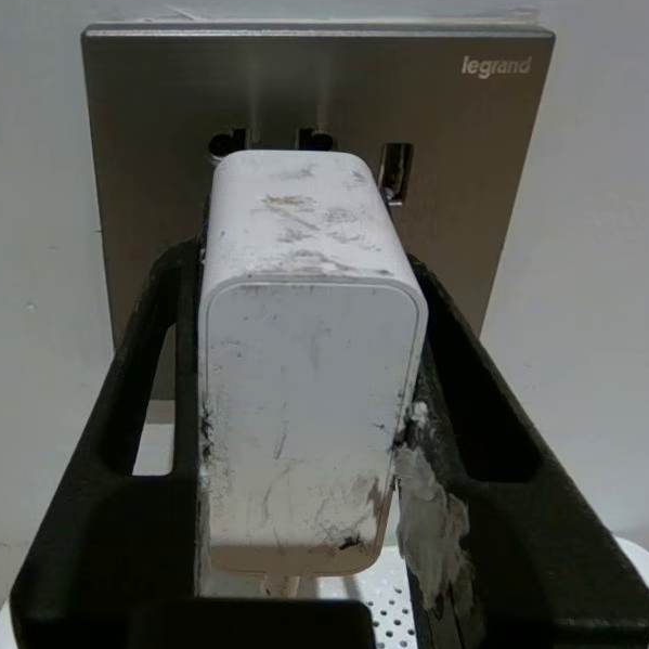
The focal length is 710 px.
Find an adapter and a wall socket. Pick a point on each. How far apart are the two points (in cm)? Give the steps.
Adapter: pixel (308, 362), depth ≈ 9.6 cm
Wall socket: pixel (467, 179), depth ≈ 15.1 cm
Gap in the image plane ≈ 5.2 cm
Depth gap = 15.1 − 9.6 = 5.5 cm
Distance = √(gap in the image plane² + depth gap²) = √(5.2² + 5.5²) = 7.6 cm
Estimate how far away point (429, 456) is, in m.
0.090
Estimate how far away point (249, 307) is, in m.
0.092
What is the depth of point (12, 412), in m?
0.187
